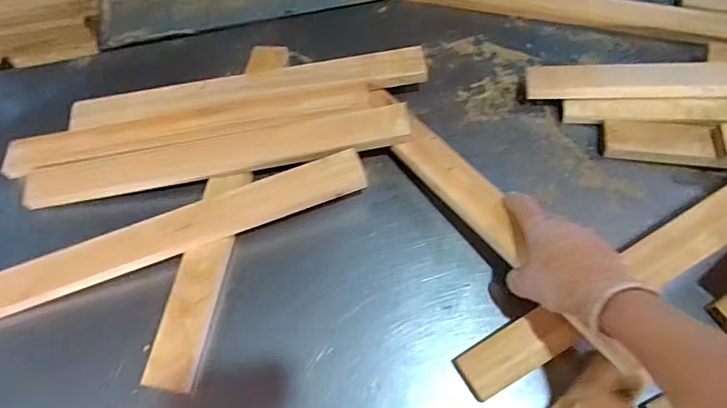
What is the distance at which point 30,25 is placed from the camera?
106.0cm

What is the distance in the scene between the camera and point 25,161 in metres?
0.69

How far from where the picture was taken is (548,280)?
0.49m

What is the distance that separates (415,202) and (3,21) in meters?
1.00

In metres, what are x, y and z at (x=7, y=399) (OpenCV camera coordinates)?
(-0.395, 0.217, 0.559)

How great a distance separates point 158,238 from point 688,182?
2.179ft

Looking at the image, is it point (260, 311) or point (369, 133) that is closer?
point (260, 311)

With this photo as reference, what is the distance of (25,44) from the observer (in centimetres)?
103.9

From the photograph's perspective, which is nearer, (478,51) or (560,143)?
(560,143)

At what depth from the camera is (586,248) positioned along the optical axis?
1.600ft

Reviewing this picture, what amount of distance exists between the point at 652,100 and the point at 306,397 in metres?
0.59

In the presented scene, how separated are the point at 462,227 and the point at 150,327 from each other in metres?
0.39

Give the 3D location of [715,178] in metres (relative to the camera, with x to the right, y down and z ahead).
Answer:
(0.441, -0.032, 0.631)

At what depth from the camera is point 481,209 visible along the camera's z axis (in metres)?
0.58

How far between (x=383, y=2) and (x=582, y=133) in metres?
0.38

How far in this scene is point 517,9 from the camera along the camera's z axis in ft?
2.62

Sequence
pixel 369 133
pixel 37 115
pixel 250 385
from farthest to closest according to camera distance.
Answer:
pixel 37 115 → pixel 369 133 → pixel 250 385

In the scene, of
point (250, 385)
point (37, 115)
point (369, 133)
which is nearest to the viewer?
point (250, 385)

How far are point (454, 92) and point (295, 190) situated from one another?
0.29 meters

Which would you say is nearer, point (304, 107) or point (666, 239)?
point (666, 239)

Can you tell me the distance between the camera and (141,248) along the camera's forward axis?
23.80 inches

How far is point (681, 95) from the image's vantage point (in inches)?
27.04

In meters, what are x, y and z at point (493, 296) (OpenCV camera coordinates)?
(0.154, 0.110, 0.597)
